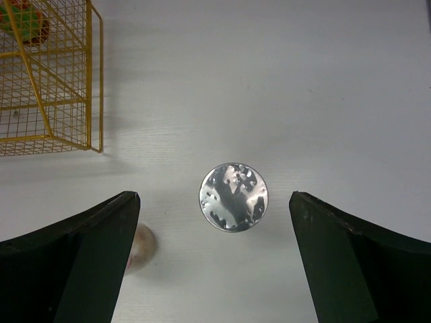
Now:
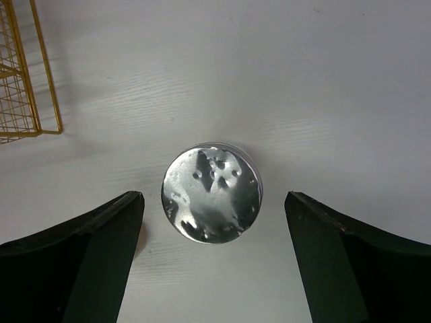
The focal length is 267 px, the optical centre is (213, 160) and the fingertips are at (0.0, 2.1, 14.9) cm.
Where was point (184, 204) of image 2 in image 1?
[215, 201]
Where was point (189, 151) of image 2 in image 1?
[221, 165]
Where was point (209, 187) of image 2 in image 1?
[233, 190]
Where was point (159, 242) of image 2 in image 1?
[165, 255]
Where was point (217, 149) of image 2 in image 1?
[241, 165]
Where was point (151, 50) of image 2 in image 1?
[185, 100]
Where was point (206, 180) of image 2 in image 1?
[232, 185]
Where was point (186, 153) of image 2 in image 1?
[219, 166]
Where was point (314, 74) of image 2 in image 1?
[308, 134]
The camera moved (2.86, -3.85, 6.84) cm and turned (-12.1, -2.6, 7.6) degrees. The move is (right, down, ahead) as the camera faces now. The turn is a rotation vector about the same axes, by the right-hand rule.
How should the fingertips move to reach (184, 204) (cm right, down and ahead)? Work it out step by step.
In image 1: (215, 201)
Lens distortion: small
Corrected for the turn = (215, 201) rotated by (12.1, 2.6, -7.6) degrees = (229, 143)
Shift in y = 143 - 204 = -61 px
Pixels from centre = 143 - 160 = -17 px
Depth = (focal length × move down - pixels from centre × move ahead) / shift = (267 × (-3.85) - (-17) × 6.84) / (-61) = (-1027.95 - (-116.28)) / (-61) = -911.67 / (-61) = 14.9 cm
Right of the camera = (x - centre x) × depth / focal length = (184 - 213) × 14.9 / 267 = -1.6 cm
Down from the camera = (y - centre y) × depth / focal length = (204 - 160) × 14.9 / 267 = 2.5 cm
From the fingertips = (right, down, depth) - fingertips = (-1.6, 2.5, 14.9) - (0.0, 2.1, 14.9) = (-1.6, 0.4, 0.0) cm
Would closing now pinch that exact spot? yes
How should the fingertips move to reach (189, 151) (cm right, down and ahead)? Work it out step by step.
In image 1: (221, 165)
Lens distortion: small
Corrected for the turn = (221, 165) rotated by (12.1, 2.6, -7.6) degrees = (230, 106)
Shift in y = 106 - 151 = -45 px
Pixels from centre = 106 - 160 = -54 px
Depth = (focal length × move down - pixels from centre × move ahead) / shift = (267 × (-3.85) - (-54) × 6.84) / (-45) = (-1027.95 - (-369.36)) / (-45) = -658.59 / (-45) = 14.6 cm
Right of the camera = (x - centre x) × depth / focal length = (189 - 213) × 14.6 / 267 = -1.3 cm
Down from the camera = (y - centre y) × depth / focal length = (151 - 160) × 14.6 / 267 = -0.5 cm
From the fingertips = (right, down, depth) - fingertips = (-1.3, -0.5, 14.6) - (0.0, 2.1, 14.9) = (-1.3, -2.6, -0.3) cm
Would closing now pinch that exact spot? no
